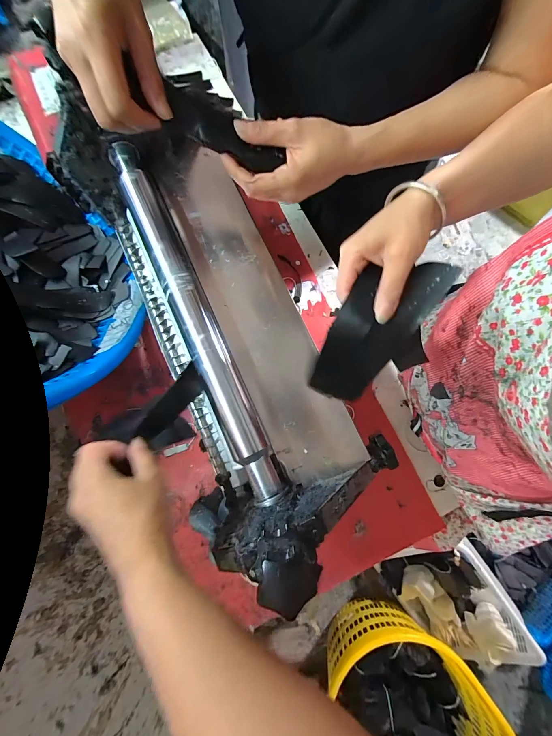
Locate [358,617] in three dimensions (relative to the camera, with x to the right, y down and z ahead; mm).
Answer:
(296, 897, 1035)

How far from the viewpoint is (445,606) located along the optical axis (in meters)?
1.061

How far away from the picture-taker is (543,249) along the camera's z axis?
0.649ft

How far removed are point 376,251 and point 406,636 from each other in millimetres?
1172

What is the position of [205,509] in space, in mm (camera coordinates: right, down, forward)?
(-119, 238, 484)

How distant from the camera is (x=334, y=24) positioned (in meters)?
0.303

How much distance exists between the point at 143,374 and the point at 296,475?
0.362 m

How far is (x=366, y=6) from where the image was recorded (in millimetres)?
277

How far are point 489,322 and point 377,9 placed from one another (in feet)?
1.048

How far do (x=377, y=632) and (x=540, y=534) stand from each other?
2.619 feet

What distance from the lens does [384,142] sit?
31.0cm

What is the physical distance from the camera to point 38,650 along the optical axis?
48.4cm

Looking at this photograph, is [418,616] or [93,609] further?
[418,616]

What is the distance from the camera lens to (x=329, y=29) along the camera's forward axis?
0.311 meters

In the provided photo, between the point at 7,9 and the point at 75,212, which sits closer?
the point at 75,212

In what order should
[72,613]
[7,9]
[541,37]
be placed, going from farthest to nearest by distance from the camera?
[7,9] → [72,613] → [541,37]

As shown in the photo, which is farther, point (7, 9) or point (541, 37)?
point (7, 9)

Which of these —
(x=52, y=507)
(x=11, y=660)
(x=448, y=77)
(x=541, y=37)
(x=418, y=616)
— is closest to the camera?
(x=541, y=37)

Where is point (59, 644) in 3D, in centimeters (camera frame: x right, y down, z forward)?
(-39.2, 49.9, 52.0)

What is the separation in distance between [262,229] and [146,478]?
530mm

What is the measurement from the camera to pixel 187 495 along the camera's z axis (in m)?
0.498

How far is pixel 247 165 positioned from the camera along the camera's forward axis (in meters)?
0.306

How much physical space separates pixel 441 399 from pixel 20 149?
2.637ft
